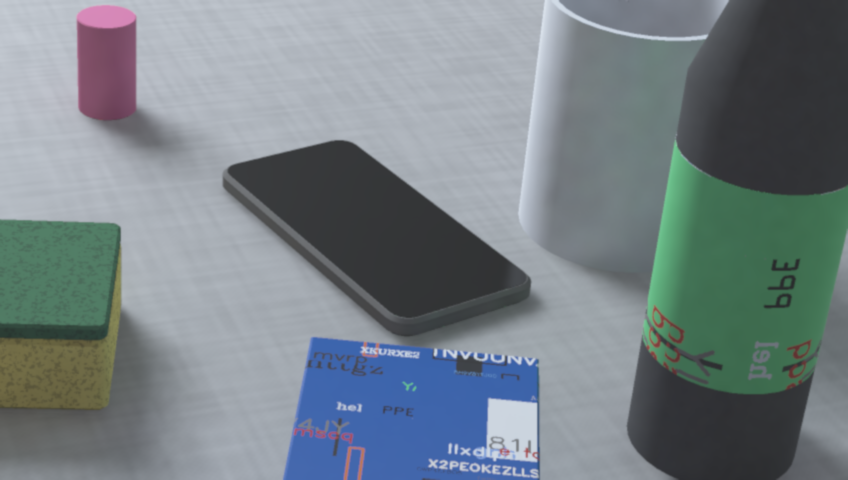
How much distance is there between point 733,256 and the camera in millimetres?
564

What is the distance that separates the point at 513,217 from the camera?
76.1 centimetres

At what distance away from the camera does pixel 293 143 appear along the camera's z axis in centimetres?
80.4

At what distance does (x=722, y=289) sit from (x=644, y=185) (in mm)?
143

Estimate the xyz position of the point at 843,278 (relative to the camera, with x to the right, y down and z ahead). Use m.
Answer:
(0.174, 0.016, 0.739)

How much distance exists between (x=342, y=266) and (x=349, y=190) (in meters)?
0.063

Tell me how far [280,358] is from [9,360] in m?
0.102

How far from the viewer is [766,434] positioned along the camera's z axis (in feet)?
1.964

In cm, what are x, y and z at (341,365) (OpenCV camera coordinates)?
(-2.5, 3.8, 53.6)

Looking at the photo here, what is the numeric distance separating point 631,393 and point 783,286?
103 mm

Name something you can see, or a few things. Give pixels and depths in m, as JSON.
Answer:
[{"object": "mug", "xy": [607, 125], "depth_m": 0.698}, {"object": "cylinder", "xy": [107, 62], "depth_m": 0.793}]

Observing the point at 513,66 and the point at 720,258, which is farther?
the point at 513,66

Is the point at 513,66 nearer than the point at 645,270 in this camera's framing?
No

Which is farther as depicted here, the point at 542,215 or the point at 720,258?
the point at 542,215

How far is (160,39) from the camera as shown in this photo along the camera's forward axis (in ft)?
2.918

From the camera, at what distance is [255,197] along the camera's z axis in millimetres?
741

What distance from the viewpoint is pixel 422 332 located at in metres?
0.674

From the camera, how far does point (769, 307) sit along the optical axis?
57.1 centimetres
